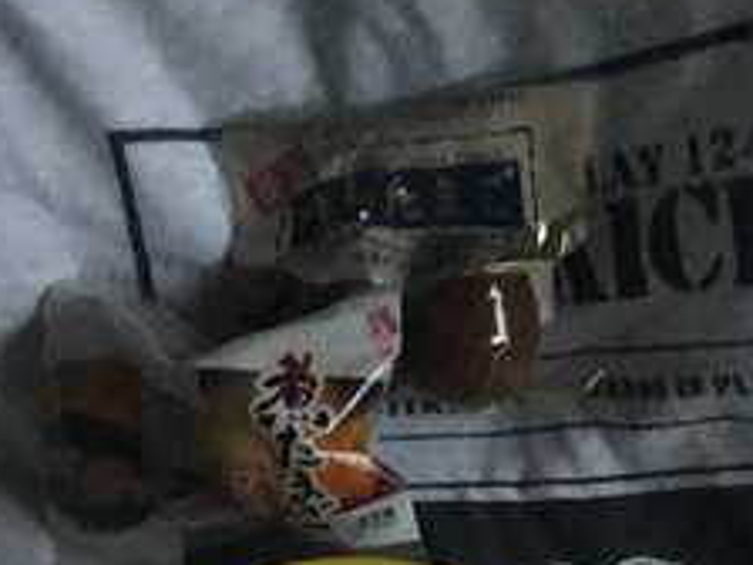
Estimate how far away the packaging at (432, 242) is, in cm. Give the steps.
Opposite edges: (218, 159), (592, 159)
Actual span ≈ 10.5 cm
Span in pixels = 592 − 218 = 374 px
Focal length ≈ 1330 px
Distance from the camera = focal length × actual span / span in pixels = 1330 × 10.5 / 374 = 37.3 cm
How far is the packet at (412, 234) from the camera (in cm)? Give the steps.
Opposite edges: (220, 159), (594, 159)
Actual span ≈ 10.5 cm
Span in pixels = 594 − 220 = 374 px
Distance from the camera = focal length × actual span / span in pixels = 1330 × 10.5 / 374 = 37.3 cm
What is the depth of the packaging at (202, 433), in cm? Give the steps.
Opposite edges: (35, 373), (392, 378)
Actual span ≈ 9.4 cm
Span in pixels = √((392 − 35)² + (378 − 373)²) = 357 px
Distance from the camera = focal length × actual span / span in pixels = 1330 × 9.4 / 357 = 35.0 cm
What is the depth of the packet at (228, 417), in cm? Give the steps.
Opposite edges: (40, 396), (384, 396)
Actual span ≈ 9.1 cm
Span in pixels = 384 − 40 = 344 px
Distance from the camera = focal length × actual span / span in pixels = 1330 × 9.1 / 344 = 35.2 cm
